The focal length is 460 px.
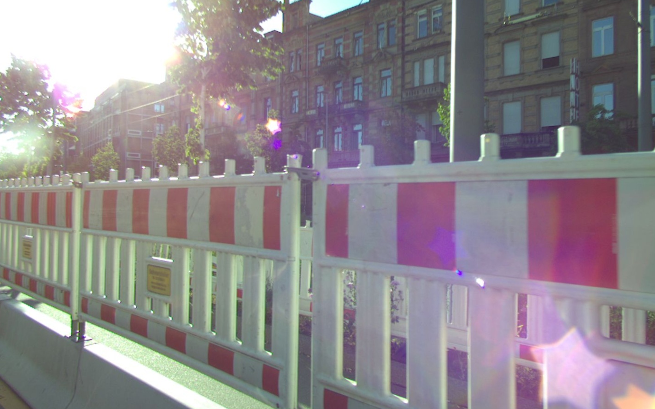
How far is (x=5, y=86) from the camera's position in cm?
1464

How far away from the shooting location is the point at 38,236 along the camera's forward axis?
1052 cm

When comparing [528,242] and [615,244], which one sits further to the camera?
[615,244]

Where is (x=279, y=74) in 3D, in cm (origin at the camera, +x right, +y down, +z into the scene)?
(-19, -51, 183)

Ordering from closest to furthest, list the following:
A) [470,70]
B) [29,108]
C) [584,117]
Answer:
[470,70]
[29,108]
[584,117]

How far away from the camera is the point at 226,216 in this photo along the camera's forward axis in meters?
40.8

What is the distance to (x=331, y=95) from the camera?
130ft

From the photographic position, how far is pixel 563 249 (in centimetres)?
321

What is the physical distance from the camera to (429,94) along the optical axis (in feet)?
103

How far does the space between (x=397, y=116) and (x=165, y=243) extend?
25194 mm

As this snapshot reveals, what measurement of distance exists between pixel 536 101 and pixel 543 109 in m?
0.60

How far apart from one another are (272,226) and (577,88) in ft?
64.0

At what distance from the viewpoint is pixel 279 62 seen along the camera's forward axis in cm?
186

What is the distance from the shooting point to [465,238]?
1307 centimetres

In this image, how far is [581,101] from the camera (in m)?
25.9

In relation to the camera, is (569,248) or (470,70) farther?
(470,70)

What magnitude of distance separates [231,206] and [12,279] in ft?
136

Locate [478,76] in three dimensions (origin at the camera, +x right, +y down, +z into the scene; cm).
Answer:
(142, -117, 423)

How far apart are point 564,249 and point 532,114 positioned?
2778 cm

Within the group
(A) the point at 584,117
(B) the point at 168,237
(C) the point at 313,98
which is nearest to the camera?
(B) the point at 168,237

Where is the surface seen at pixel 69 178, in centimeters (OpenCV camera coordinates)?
(-4147, -406, 7496)

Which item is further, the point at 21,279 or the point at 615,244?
the point at 615,244

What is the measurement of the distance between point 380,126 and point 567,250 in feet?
90.3
